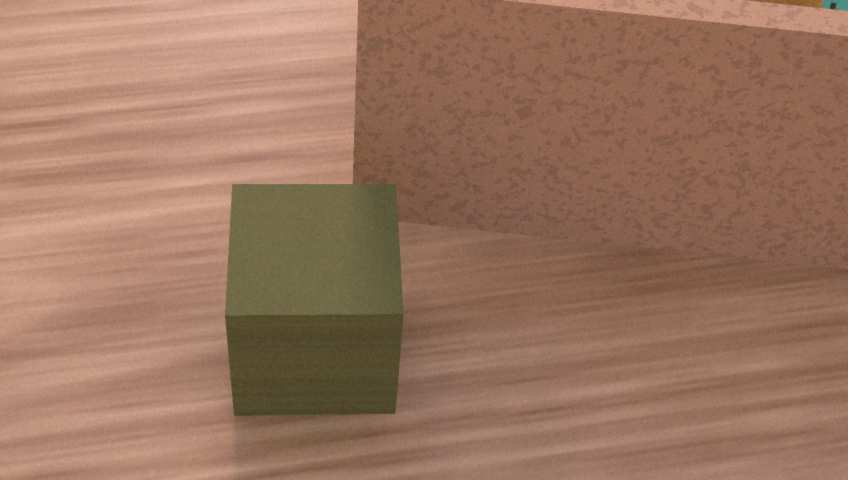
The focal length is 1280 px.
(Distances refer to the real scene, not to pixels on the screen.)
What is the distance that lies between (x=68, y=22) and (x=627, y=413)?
20.0 cm

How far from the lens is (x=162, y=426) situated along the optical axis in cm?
28.9

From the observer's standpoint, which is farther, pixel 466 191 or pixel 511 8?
pixel 466 191

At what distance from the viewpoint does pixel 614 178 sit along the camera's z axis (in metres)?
0.315

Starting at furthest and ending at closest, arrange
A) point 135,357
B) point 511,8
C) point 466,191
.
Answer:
point 466,191, point 135,357, point 511,8

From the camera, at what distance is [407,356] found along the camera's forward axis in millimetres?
306

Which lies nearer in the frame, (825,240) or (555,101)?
(555,101)

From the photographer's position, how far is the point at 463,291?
1.049ft

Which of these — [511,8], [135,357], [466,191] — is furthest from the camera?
[466,191]

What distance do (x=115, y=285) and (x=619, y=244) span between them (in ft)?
0.420

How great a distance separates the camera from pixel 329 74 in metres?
0.369

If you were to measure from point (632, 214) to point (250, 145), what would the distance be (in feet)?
0.343

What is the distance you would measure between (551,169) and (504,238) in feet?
0.087

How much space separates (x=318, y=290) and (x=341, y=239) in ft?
0.049

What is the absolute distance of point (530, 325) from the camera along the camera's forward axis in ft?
1.030

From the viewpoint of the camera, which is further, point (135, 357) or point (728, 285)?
point (728, 285)

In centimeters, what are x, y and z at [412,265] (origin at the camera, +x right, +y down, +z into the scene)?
(-0.3, 0.6, 32.4)

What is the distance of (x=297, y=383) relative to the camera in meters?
0.283

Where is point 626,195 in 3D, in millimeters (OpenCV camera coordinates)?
(50, -11, 319)

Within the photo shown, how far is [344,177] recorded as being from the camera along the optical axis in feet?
1.124

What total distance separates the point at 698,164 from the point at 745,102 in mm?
22

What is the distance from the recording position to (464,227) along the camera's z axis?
1.093 feet

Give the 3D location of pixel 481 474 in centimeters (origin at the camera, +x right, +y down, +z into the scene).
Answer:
(1.3, 5.2, 28.6)
